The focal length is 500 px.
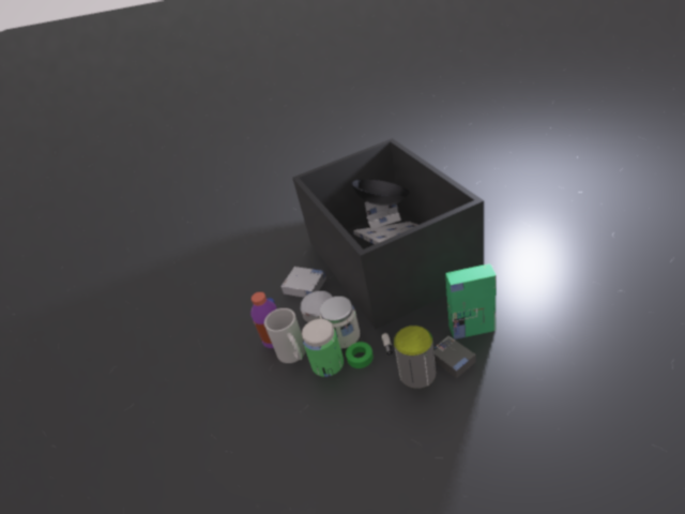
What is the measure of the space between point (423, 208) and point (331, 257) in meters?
0.288

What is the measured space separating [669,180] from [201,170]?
1548 mm

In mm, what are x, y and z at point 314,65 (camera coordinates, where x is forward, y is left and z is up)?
(2663, 151, 1015)

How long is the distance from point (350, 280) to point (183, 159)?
1.194m

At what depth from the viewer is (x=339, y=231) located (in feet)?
3.546

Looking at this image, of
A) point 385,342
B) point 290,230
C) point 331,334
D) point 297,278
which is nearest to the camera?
point 331,334

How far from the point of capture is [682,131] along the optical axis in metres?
1.542

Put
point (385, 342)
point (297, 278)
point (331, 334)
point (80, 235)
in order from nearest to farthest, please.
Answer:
point (331, 334), point (385, 342), point (297, 278), point (80, 235)

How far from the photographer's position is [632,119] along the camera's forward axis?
1650 mm

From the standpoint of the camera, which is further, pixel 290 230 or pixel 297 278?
pixel 290 230

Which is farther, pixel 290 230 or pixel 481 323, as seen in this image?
pixel 290 230

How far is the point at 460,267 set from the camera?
3.787 feet

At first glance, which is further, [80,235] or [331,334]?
[80,235]

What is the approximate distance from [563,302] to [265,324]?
2.138 ft

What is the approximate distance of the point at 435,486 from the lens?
2.772 ft

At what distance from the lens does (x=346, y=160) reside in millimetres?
1332

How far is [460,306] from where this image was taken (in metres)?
1.019

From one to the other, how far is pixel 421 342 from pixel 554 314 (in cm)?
34.0

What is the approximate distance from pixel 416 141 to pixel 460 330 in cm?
93.0

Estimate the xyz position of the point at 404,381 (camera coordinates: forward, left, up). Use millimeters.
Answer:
(1004, -123, -250)

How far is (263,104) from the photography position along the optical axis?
2.361 metres

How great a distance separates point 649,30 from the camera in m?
2.205

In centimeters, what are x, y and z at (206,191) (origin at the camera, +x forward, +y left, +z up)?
(180.1, 49.0, 23.6)
